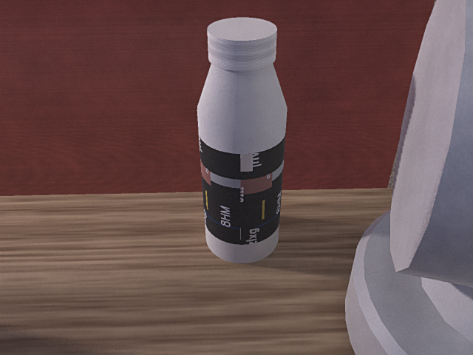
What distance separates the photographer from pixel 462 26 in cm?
11.6

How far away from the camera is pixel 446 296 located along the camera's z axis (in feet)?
0.57

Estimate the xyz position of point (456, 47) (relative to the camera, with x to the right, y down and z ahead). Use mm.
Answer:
(60, -35, 119)

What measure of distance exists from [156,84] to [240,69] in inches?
16.65

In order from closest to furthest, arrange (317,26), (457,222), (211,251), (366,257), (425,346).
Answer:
(457,222) < (425,346) < (366,257) < (211,251) < (317,26)

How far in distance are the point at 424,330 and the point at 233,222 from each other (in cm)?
10.1

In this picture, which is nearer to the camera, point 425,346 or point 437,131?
point 437,131

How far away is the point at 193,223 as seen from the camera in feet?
0.90

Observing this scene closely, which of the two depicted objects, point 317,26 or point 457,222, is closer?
point 457,222

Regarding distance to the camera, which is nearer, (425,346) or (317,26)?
(425,346)

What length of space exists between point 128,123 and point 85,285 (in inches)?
16.27

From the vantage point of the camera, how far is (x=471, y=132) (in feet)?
0.35

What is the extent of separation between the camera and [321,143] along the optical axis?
0.65 m

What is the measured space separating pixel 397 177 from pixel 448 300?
5.5 cm

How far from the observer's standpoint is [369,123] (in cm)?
62.9

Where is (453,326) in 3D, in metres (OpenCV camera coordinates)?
(0.085, 0.059, 0.173)

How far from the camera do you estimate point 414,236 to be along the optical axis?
13.4 centimetres

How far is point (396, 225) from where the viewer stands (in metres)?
0.17

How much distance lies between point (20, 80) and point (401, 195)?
0.55 meters

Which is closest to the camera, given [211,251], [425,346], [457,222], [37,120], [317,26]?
[457,222]

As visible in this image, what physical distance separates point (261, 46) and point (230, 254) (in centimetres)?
11.6

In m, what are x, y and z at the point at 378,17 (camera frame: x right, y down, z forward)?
(0.174, -0.196, 0.539)

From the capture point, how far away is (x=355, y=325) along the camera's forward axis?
0.19m
